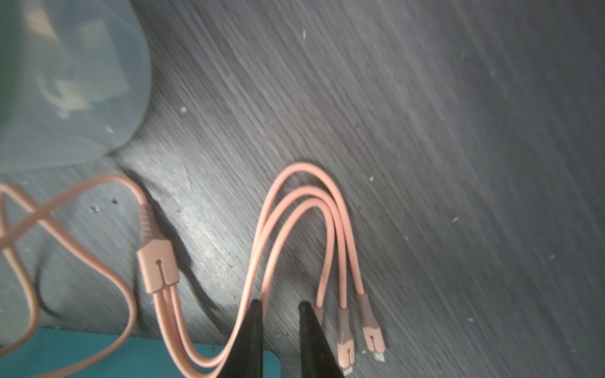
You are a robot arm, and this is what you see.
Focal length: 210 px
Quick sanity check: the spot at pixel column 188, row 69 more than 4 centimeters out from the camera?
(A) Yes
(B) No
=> A
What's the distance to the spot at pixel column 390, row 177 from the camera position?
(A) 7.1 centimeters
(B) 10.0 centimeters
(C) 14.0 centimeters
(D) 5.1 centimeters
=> B
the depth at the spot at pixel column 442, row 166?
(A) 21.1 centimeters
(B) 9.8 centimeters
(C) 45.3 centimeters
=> B
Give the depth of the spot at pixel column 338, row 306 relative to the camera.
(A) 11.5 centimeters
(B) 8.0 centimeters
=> A
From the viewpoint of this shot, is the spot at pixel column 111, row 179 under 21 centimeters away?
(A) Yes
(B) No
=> A
